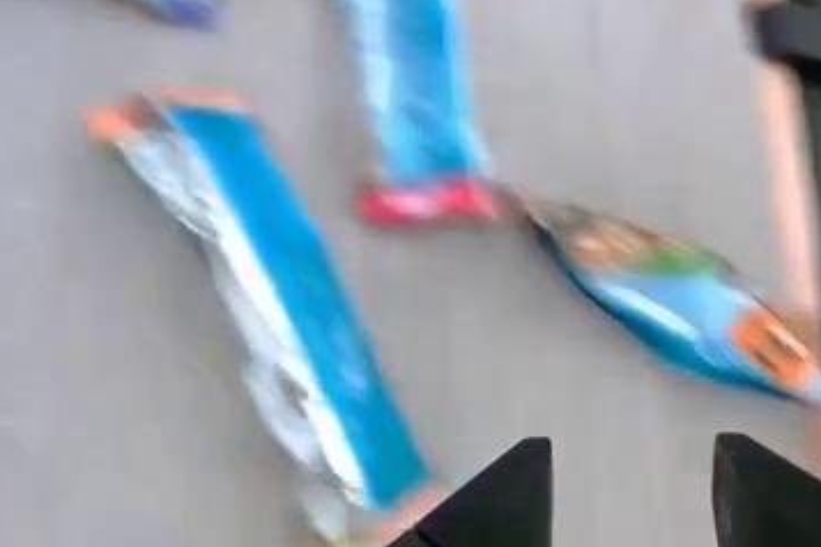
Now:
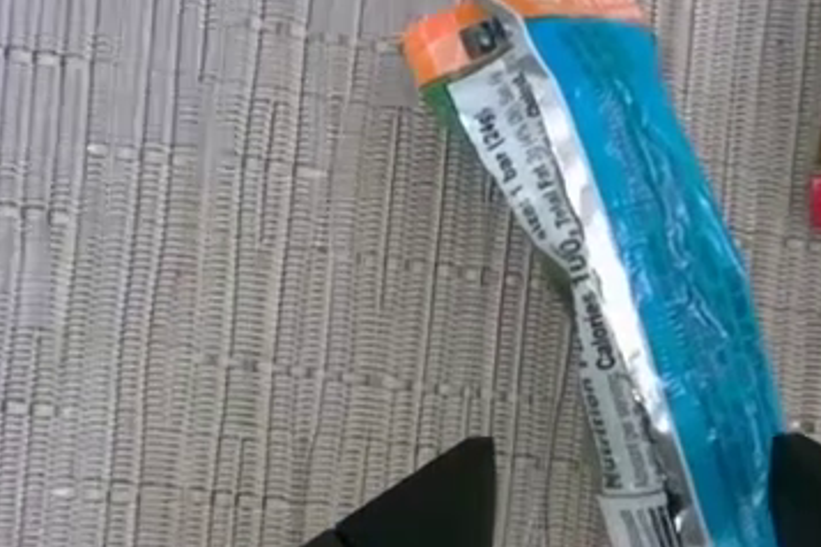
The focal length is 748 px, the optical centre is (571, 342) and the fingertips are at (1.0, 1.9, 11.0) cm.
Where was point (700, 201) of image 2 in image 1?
[300, 214]
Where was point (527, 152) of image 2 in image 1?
[184, 187]
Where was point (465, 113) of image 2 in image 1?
[135, 162]
